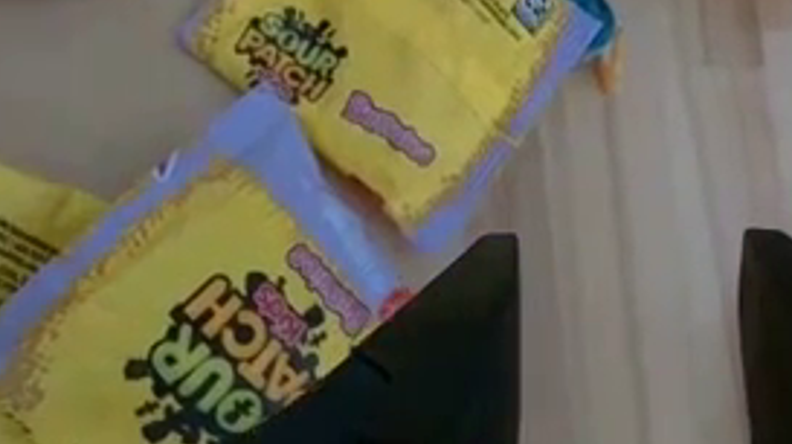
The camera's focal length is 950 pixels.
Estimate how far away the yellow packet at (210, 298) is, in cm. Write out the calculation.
Actual size ≈ 7.3 cm
Edges: (39, 443), (331, 196)
Size in the image = √((331 − 39)² + (443 − 196)²) = 382 px
Distance from the camera = focal length × actual size / size in the image = 950 × 7.3 / 382 = 18.2 cm
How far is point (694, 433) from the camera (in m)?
0.267
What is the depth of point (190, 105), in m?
0.207
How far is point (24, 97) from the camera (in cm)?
19.0
